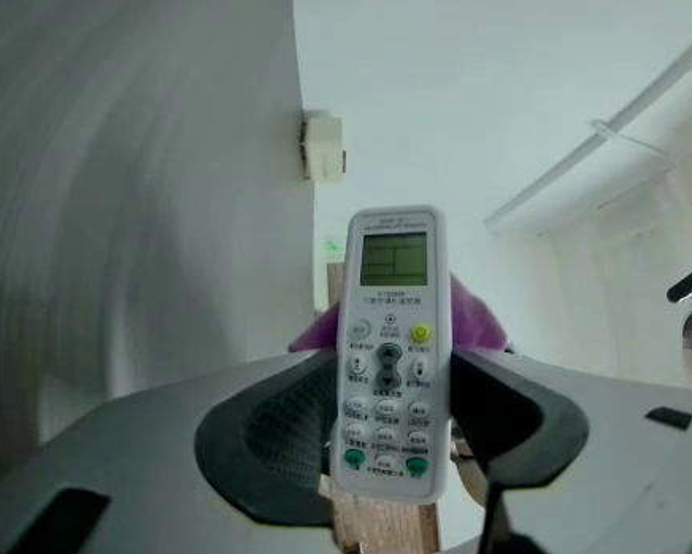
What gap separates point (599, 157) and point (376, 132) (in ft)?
4.115

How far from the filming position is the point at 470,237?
194.7cm

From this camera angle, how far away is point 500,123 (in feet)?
2.262

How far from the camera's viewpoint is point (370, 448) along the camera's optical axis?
91mm

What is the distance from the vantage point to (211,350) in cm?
20.3

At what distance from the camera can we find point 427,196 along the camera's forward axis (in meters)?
1.295

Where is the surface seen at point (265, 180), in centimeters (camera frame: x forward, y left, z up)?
(36.4, 13.4, 15.2)

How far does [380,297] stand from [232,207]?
220 mm

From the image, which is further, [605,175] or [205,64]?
[605,175]

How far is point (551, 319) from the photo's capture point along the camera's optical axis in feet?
6.074

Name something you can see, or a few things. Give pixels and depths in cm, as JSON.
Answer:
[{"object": "white remote control", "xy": [388, 348], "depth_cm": 9.7}, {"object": "cloth", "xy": [478, 319], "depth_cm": 10.5}]

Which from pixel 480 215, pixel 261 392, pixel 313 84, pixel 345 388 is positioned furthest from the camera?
pixel 480 215

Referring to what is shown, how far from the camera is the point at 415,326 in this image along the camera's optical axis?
9.6 cm

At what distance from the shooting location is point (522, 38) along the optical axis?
33.9 centimetres

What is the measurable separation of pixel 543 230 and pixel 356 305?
106.04 inches

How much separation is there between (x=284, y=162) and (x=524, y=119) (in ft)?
3.037

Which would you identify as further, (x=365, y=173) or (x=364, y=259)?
(x=365, y=173)

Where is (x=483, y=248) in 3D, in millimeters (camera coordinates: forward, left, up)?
(1944, -1246, 235)
